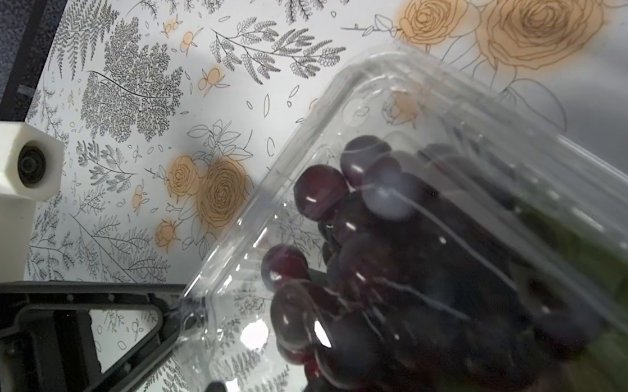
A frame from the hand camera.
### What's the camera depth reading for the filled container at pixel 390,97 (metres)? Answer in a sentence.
From the viewpoint of this photo, the filled container at pixel 390,97 is 0.183 m away.

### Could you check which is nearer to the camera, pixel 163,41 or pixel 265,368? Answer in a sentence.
Weighing pixel 163,41 against pixel 265,368 for camera distance, the nearer is pixel 265,368.

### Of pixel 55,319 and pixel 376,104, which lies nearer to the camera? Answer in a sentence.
Of pixel 376,104 and pixel 55,319, the one nearer the lens is pixel 55,319.

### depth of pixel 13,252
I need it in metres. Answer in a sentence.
The depth of pixel 13,252 is 0.158 m.

